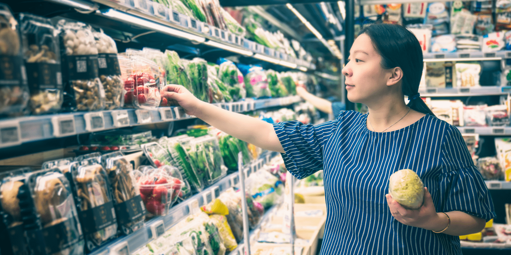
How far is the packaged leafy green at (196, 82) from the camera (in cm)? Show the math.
Opposite edges: (196, 57), (203, 100)
True span ≈ 26.8 cm
Span in the image = √((203 − 196)² + (100 − 57)²) = 44 px
Focal length ≈ 350 px
Depth = focal length × true span / span in the image = 350 × 26.8 / 44 = 213.2 cm
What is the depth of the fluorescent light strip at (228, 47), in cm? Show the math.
Opposite edges: (204, 41), (252, 54)
True span ≈ 38.9 cm
Span in the image = √((252 − 204)² + (54 − 41)²) = 50 px
Depth = focal length × true span / span in the image = 350 × 38.9 / 50 = 272.3 cm
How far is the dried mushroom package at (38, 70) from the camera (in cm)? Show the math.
Opposite edges: (36, 15), (47, 113)
True span ≈ 27.3 cm
Span in the image = √((47 − 36)² + (113 − 15)²) = 99 px
Depth = focal length × true span / span in the image = 350 × 27.3 / 99 = 96.5 cm
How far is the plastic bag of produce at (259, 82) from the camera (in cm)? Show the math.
Opposite edges: (257, 66), (257, 97)
True span ≈ 29.1 cm
Span in the image = 97 − 66 = 31 px
Depth = focal length × true span / span in the image = 350 × 29.1 / 31 = 328.5 cm
